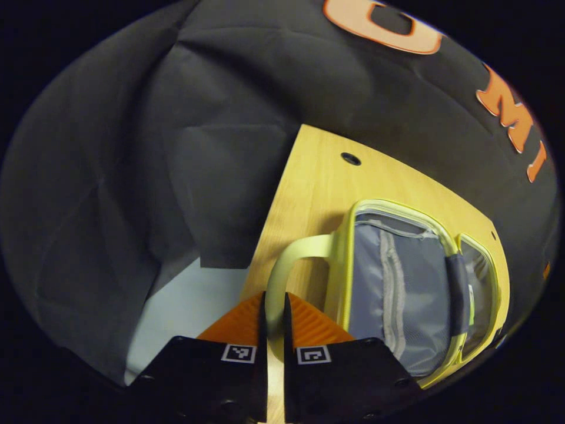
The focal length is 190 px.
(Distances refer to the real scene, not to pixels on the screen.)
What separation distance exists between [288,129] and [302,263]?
0.496 meters

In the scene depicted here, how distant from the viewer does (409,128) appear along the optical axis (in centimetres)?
41.6

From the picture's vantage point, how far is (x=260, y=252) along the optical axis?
0.201 m

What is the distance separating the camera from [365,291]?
17.7 centimetres

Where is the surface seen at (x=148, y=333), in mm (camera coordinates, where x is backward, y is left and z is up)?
(-458, 547, -565)

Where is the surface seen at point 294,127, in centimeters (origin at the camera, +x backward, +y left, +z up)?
(-53.8, -4.0, 30.2)

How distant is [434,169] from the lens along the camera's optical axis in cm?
50.1

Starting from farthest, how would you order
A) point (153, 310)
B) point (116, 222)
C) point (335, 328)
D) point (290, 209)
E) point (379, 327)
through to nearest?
1. point (153, 310)
2. point (116, 222)
3. point (290, 209)
4. point (379, 327)
5. point (335, 328)

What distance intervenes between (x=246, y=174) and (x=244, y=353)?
0.599 meters

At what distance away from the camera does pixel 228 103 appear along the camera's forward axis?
0.441 meters

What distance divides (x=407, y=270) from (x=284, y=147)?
52.0 cm

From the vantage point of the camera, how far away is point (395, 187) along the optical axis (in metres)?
0.413

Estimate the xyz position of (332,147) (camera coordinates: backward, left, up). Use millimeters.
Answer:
(-464, -135, 195)

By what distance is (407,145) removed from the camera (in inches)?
18.71

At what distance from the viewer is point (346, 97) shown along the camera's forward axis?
15.93 inches

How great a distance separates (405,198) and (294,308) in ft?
1.392

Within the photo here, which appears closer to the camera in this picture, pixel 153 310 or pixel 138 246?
pixel 138 246

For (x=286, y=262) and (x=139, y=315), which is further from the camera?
(x=139, y=315)

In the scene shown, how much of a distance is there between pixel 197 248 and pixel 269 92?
2.456 ft

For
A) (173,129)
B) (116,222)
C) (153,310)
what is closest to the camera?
(116,222)

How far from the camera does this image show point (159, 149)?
0.429m

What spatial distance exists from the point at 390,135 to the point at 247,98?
44.6cm

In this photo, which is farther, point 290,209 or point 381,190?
point 381,190
